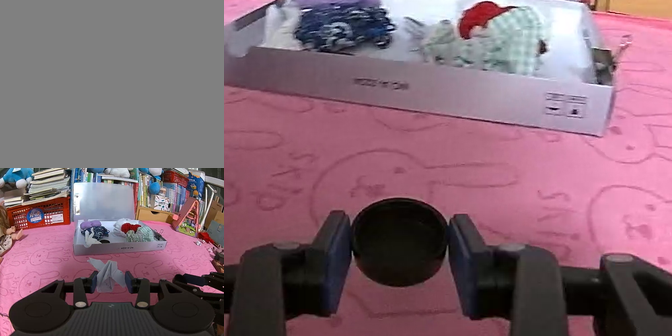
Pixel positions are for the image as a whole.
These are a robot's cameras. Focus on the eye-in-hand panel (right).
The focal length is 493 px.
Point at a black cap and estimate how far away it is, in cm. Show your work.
Pixel: (400, 240)
Edge pixels: (400, 198), (400, 286)
Size in pixels = 286 - 198 = 88 px
True size ≈ 2.6 cm
Distance = focal length * true size / size in pixels = 493 * 2.6 / 88 = 14.6 cm
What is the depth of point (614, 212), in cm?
23.2
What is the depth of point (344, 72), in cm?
32.5
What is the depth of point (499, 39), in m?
0.326
